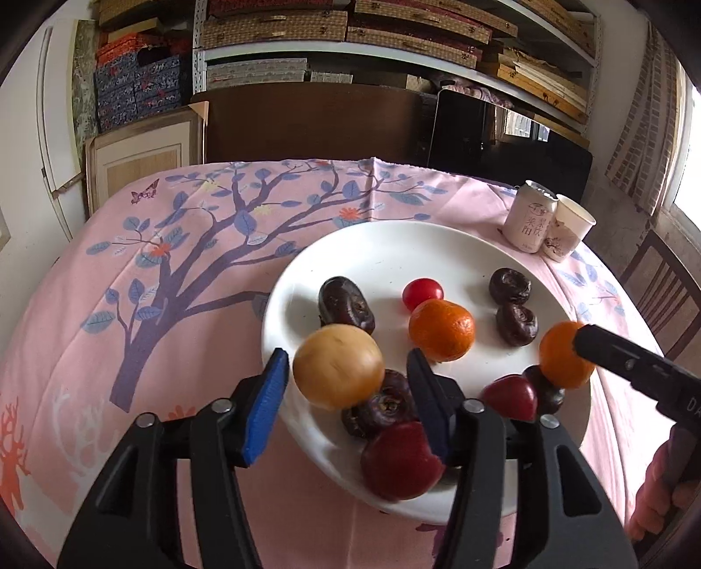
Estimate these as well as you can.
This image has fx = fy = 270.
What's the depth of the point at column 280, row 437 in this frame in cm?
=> approx. 14 cm
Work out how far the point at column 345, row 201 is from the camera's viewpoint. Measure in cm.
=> approx. 33 cm
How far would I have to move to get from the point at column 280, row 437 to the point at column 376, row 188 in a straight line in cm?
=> approx. 34 cm
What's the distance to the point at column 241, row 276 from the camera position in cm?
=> approx. 22 cm
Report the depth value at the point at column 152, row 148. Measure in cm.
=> approx. 74 cm
